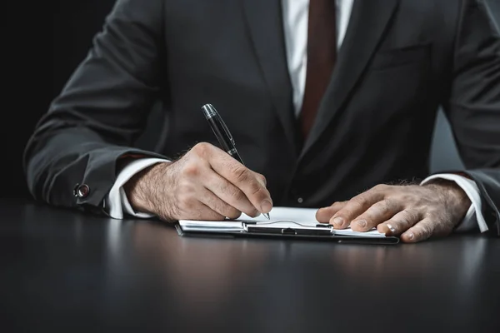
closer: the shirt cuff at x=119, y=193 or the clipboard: The clipboard.
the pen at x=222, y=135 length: 13.8 centimeters.
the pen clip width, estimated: 0.5 centimeters.
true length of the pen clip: 3.8 centimeters.
